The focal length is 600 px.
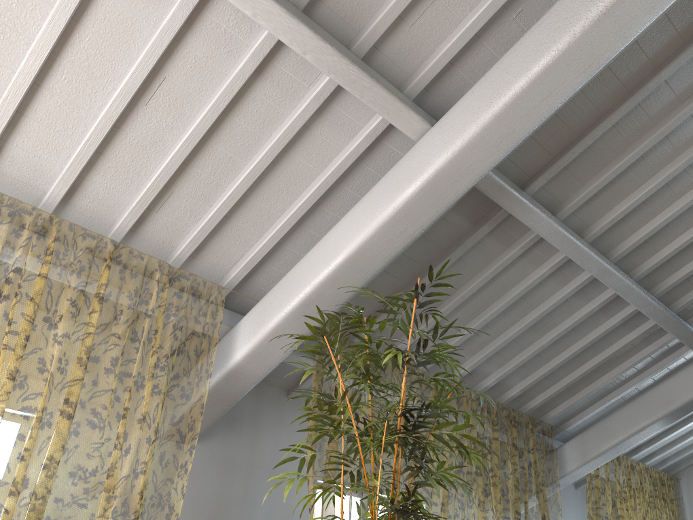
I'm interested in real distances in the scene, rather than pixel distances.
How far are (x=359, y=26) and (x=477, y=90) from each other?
0.72 metres

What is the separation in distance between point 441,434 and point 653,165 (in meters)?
6.49

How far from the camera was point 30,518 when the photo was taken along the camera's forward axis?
1367 centimetres

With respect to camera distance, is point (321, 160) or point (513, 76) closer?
point (513, 76)

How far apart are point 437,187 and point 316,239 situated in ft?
3.76

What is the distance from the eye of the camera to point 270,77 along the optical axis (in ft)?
10.9

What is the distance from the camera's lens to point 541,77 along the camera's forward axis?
3.03 metres

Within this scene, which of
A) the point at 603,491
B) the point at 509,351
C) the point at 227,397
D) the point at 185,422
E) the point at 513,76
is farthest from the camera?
the point at 603,491

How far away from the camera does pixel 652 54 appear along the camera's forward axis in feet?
12.4

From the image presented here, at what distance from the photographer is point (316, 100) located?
11.2 feet

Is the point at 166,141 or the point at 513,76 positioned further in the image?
the point at 166,141

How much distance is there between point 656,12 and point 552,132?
117cm

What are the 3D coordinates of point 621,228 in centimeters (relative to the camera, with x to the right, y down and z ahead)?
(221, -25, 485)

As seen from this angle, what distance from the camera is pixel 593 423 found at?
23.5 ft

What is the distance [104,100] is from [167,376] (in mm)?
6692

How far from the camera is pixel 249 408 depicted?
5.06 meters

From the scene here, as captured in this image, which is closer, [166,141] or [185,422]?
[166,141]

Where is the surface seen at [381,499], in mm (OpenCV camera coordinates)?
(153, 1050, 2645)

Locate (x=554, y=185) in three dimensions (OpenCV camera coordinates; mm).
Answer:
(1510, -537, 4371)

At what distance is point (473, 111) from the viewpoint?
3.23m

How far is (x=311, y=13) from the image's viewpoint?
3.15 m

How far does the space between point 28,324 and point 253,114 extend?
1507 centimetres

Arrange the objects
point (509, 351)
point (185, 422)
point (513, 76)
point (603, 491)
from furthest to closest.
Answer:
1. point (603, 491)
2. point (185, 422)
3. point (509, 351)
4. point (513, 76)
